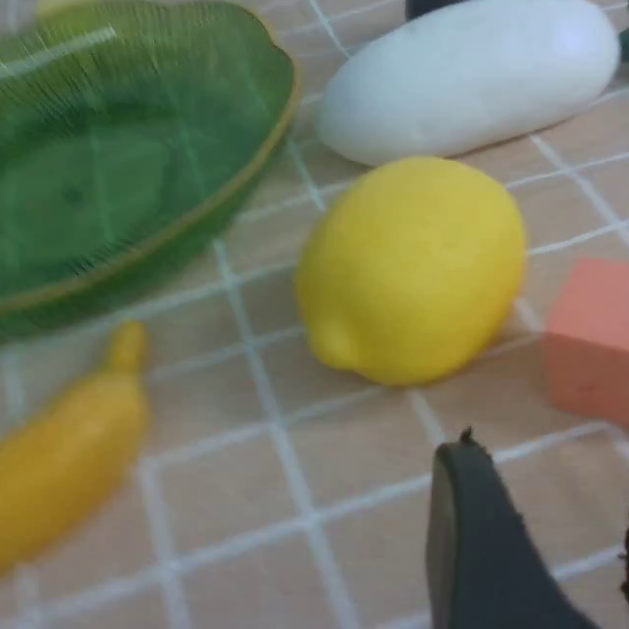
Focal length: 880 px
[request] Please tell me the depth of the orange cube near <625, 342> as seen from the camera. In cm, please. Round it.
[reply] 24
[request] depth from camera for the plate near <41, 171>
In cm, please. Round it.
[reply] 47
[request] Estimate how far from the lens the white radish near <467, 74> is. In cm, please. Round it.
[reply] 35
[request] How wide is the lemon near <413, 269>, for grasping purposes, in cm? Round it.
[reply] 7
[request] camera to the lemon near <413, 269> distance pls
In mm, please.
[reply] 258
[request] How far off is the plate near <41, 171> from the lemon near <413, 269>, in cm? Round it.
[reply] 27
